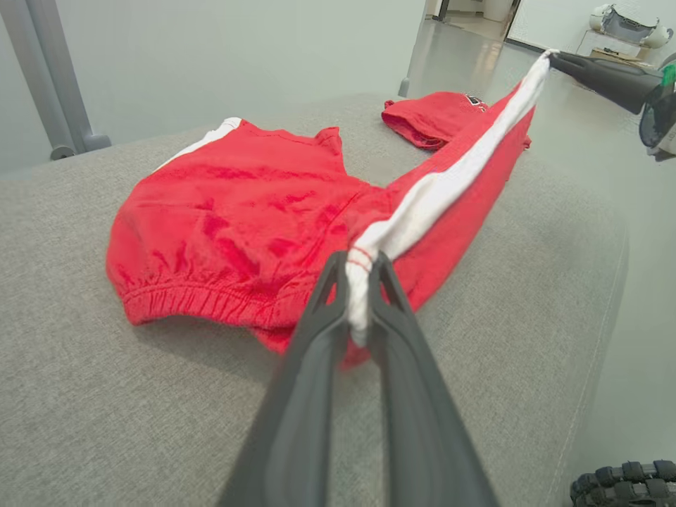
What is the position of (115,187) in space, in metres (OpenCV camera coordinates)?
(-0.192, -0.058, 0.300)

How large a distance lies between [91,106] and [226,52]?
279mm

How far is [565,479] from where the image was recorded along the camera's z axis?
0.660ft

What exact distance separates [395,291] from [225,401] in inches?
5.43

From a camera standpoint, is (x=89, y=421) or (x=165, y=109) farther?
(x=165, y=109)

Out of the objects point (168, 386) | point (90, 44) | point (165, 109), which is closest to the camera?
point (168, 386)

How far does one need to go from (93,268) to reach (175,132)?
58.1 centimetres

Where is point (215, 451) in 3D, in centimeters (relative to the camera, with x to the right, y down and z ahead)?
(-5.8, 9.5, 16.7)

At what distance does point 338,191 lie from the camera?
312 mm

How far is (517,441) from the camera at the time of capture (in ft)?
0.678

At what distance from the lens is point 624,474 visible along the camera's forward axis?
397 mm

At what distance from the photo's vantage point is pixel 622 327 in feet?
2.887

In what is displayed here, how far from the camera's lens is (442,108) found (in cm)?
47.8

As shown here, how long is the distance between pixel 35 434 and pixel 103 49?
0.623 meters

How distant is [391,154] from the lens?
41.7 centimetres

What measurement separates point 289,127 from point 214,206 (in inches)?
8.59

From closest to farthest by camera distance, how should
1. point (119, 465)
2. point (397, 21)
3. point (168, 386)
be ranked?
point (119, 465) < point (168, 386) < point (397, 21)

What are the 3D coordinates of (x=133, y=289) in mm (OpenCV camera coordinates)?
(-111, 19, 190)

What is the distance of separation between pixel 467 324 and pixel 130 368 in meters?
0.217

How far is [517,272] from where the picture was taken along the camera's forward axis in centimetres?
30.7

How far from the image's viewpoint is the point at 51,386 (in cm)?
17.5

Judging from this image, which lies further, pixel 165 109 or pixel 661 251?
pixel 661 251
